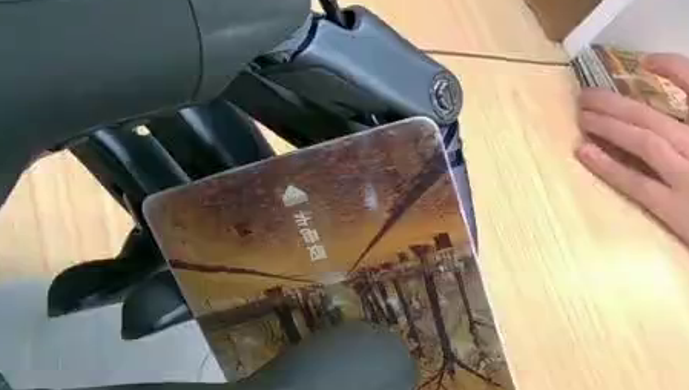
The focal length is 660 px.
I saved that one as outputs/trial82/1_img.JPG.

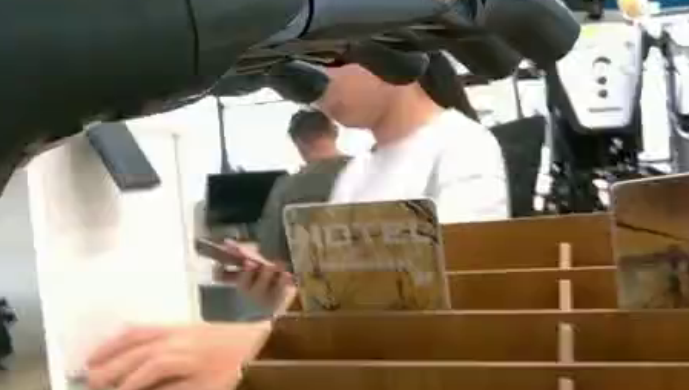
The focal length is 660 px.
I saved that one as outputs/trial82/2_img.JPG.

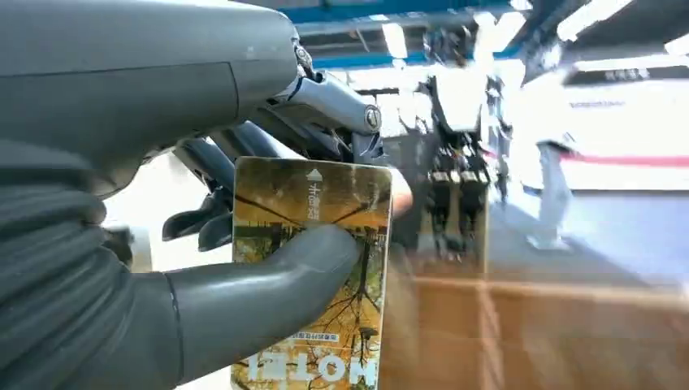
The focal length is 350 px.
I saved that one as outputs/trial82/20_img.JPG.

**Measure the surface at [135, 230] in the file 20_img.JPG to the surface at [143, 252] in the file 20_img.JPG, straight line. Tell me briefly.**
Estimated: 1.8 in.

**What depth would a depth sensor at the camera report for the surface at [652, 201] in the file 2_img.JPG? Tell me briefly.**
Roughly 6.5 in from the viewpoint.

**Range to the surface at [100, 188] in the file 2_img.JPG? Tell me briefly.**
Close to 23.0 in.

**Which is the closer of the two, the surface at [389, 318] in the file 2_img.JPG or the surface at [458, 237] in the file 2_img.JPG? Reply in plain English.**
The surface at [389, 318] in the file 2_img.JPG, by the look of it.

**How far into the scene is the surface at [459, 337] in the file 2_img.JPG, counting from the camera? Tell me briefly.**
Close to 7.6 in.

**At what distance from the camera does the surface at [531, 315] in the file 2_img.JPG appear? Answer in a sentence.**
It's 7.3 in away.

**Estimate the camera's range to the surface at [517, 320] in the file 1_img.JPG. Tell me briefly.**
11.6 in or so.

